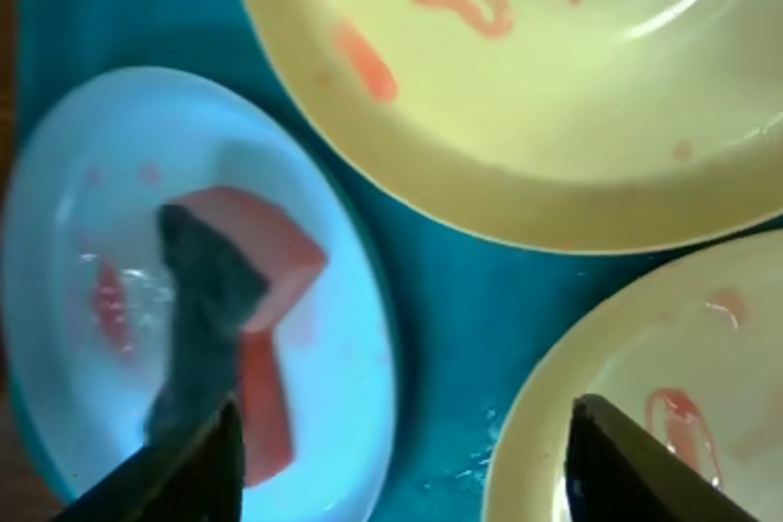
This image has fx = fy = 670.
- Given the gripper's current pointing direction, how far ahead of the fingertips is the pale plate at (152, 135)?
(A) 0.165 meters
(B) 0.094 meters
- (A) 0.165 meters
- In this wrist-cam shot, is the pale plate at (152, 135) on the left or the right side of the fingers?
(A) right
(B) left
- (B) left
